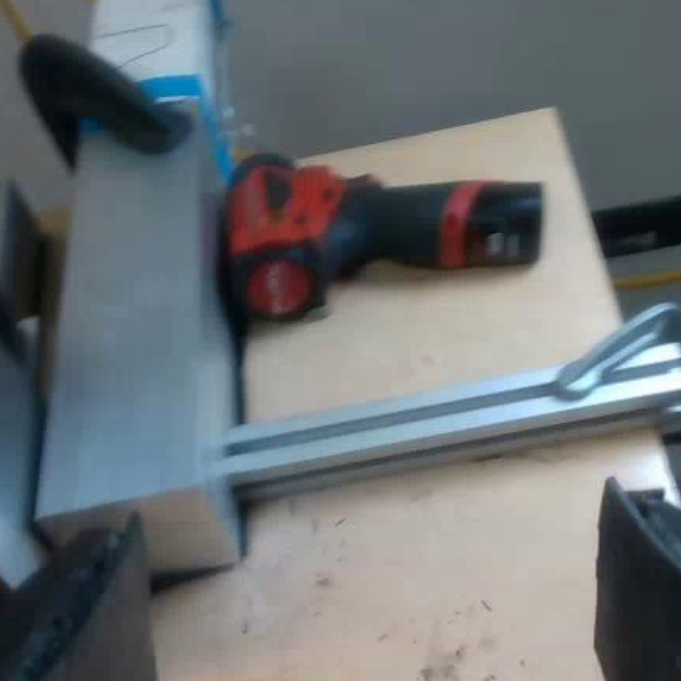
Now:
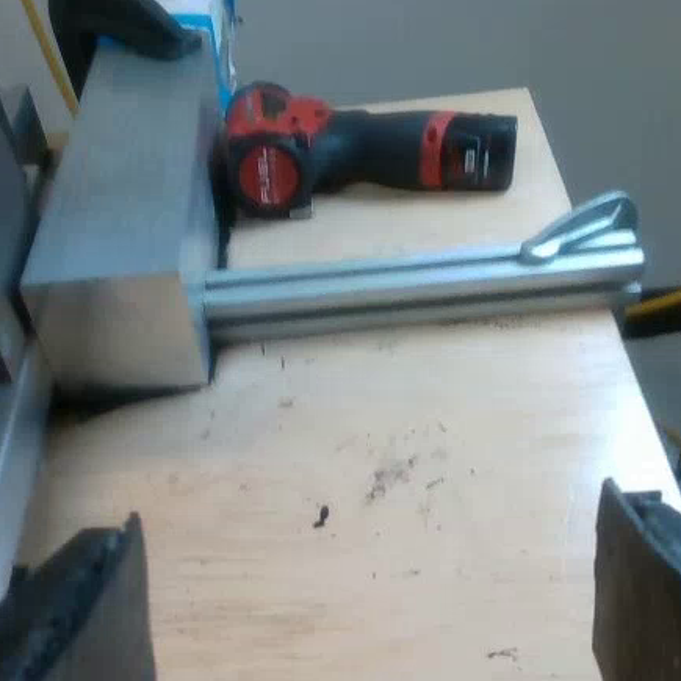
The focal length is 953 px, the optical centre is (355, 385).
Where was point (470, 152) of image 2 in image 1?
[495, 235]
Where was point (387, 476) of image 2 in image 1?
[435, 675]
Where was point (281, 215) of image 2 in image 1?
[295, 318]
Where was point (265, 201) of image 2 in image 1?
[277, 311]
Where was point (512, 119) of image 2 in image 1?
[539, 188]
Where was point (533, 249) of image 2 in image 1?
[571, 384]
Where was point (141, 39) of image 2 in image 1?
[124, 128]
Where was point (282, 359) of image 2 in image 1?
[313, 520]
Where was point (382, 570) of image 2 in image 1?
out of view
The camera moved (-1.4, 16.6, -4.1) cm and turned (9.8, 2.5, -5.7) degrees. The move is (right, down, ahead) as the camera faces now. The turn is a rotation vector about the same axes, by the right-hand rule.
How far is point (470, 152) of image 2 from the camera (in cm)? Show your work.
In image 1: (495, 235)
Lens distortion: small
Without the rotation = (495, 235) rotated by (-9.8, -2.5, 5.7) degrees = (457, 412)
Parallax in y = 412 - 152 = 260 px
Pixels from centre = 412 - 385 = 27 px
Depth = (focal length * move down - pixels from centre * move ahead) / parallax = (953 * 16.6 - 27 * (-4.1)) / 260 = (15819.8 - (-110.7)) / 260 = 15930.5 / 260 = 61.3 cm
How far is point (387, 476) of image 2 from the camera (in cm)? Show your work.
In image 1: (435, 675)
Lens distortion: small
Without the rotation = (435, 675) rotated by (-9.8, -2.5, 5.7) degrees = (358, 869)
Parallax in y = 869 - 476 = 393 px
Pixels from centre = 869 - 385 = 484 px
Depth = (focal length * move down - pixels from centre * move ahead) / parallax = (953 * 16.6 - 484 * (-4.1)) / 393 = (15819.8 - (-1984.4)) / 393 = 17804.2 / 393 = 45.3 cm
